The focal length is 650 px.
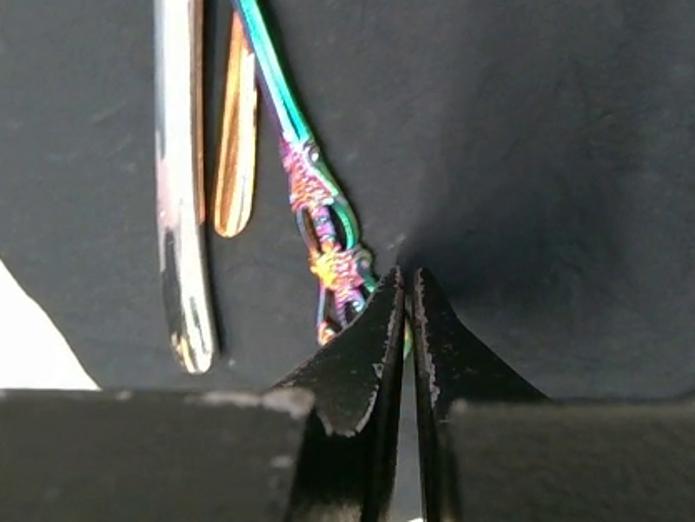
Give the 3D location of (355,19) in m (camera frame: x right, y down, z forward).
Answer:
(0.002, -0.049, 0.130)

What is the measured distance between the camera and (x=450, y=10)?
12.1 centimetres

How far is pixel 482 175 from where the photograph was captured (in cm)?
13.2

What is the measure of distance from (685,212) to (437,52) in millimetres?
57

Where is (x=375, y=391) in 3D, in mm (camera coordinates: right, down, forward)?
(4, 16, 82)

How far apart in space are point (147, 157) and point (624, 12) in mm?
120

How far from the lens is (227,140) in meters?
0.155

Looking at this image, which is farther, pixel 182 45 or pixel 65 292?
pixel 65 292

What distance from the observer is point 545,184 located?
12.7cm

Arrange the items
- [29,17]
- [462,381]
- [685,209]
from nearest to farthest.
[462,381]
[685,209]
[29,17]

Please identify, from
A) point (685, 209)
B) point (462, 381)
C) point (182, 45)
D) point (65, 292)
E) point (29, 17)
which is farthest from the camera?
point (65, 292)

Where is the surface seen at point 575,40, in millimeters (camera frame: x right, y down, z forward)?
(42, -40, 113)

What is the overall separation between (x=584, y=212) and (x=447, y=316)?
37mm

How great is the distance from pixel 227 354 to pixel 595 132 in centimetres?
11.5

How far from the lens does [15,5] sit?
0.169 m

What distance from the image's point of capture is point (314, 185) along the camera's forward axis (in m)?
0.147

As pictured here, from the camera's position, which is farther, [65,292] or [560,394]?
[65,292]

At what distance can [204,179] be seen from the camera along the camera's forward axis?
0.533ft

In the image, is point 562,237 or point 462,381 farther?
point 562,237

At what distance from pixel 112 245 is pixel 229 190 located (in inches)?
1.94

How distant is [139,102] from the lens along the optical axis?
0.165 meters

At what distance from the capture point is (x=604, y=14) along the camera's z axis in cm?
10.9

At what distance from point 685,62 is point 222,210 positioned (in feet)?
0.355
